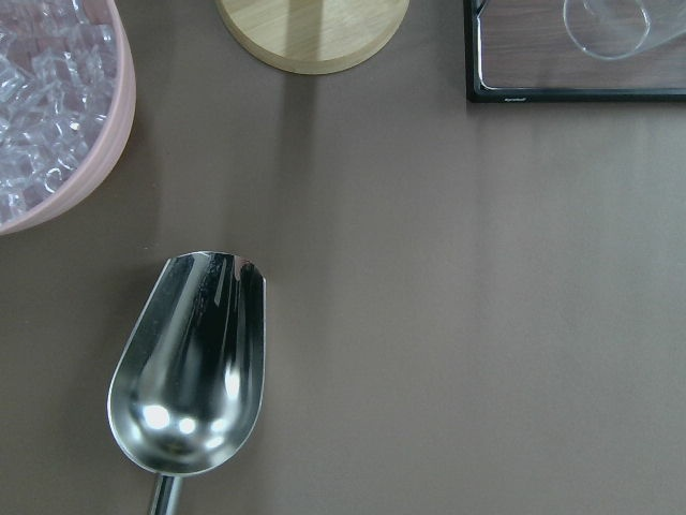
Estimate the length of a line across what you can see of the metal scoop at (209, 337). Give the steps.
True size ≈ 14.8 cm
Endpoints: (153, 471), (242, 260)
Size in pixels = √((242 - 153)² + (471 - 260)²) = 229 px
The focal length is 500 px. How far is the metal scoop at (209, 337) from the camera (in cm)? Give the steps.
Depth = focal length × true size / size in pixels = 500 × 14.8 / 229 = 32.3 cm
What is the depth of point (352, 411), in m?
0.36
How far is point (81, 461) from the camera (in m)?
0.35
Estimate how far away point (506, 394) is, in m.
0.36
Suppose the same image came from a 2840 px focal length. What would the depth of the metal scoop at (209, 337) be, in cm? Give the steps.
Depth = focal length × true size / size in pixels = 2840 × 14.8 / 229 = 183.5 cm
